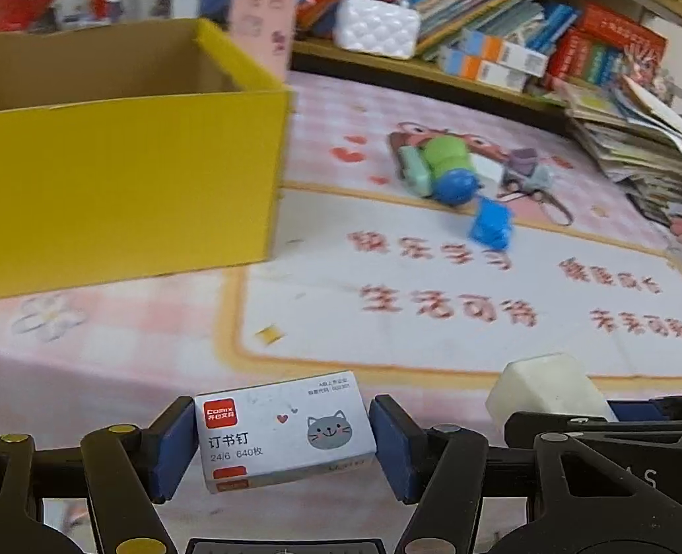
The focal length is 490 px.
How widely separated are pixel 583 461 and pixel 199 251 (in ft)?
0.82

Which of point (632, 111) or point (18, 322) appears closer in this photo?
point (18, 322)

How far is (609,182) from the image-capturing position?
645 mm

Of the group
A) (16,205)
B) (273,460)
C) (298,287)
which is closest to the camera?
(273,460)

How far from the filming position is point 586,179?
61.9 cm

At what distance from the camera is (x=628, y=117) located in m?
0.59

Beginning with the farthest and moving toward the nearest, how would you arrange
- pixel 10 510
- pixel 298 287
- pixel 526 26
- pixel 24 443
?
pixel 526 26 → pixel 298 287 → pixel 24 443 → pixel 10 510

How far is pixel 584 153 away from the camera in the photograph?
2.358 ft

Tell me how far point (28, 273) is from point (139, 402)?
100 mm

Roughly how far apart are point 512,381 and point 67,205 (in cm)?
23.6

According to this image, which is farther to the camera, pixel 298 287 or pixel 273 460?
pixel 298 287

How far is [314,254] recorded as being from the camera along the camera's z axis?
34.0 cm

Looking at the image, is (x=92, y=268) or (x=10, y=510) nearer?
(x=10, y=510)

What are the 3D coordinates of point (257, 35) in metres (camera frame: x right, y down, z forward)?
(-0.097, -0.301, 0.555)

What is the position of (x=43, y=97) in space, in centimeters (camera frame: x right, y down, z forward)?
(-25.4, -15.9, 35.2)

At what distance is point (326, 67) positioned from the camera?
719 millimetres

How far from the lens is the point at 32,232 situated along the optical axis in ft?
0.74

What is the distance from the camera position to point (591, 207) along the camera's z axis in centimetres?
54.6

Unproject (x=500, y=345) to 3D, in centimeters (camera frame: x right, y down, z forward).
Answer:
(10.5, 4.4, 31.0)

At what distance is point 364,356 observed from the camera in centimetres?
27.5

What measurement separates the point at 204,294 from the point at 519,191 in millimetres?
378

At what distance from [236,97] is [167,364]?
5.55 inches

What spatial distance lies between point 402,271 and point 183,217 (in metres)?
0.16
